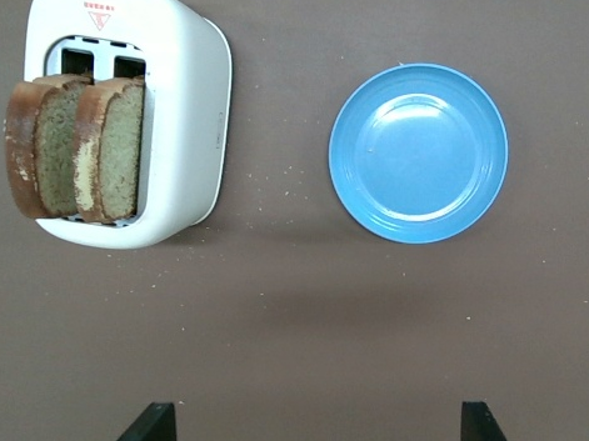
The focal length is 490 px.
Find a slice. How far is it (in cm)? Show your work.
Position in the image: (111, 105)
Edges: (102, 221), (111, 80)
Size in the image = √((111 - 102)² + (221 - 80)²) = 141 px
True size ≈ 10.2 cm
Distance = focal length · true size / size in the image = 490 · 10.2 / 141 = 35.4 cm
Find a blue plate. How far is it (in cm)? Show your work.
Position in the image: (419, 139)
Edges: (354, 217), (482, 89)
Size in the image = √((482 - 354)² + (217 - 89)²) = 181 px
True size ≈ 19.7 cm
Distance = focal length · true size / size in the image = 490 · 19.7 / 181 = 53.3 cm
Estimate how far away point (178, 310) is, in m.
0.594
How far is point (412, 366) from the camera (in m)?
0.614
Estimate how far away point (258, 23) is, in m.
0.528
